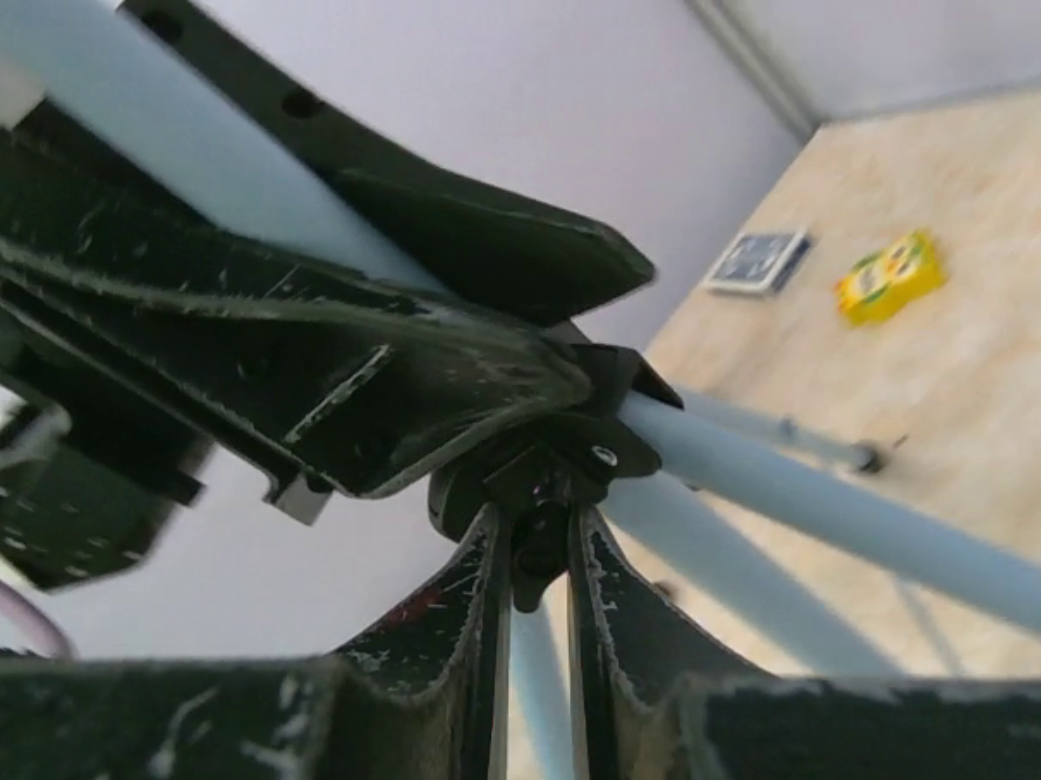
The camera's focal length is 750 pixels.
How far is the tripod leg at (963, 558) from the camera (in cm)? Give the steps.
Physical size ≈ 1.2 cm
Endpoints: (948, 594), (972, 537)
Size in pixels = √((972 - 948)² + (594 - 537)²) = 62 px
Depth = focal length · physical size / size in pixels = 750 · 1.2 / 62 = 14.5 cm
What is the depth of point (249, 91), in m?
0.148
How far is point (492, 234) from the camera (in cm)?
12.7
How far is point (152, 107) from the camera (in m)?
0.122
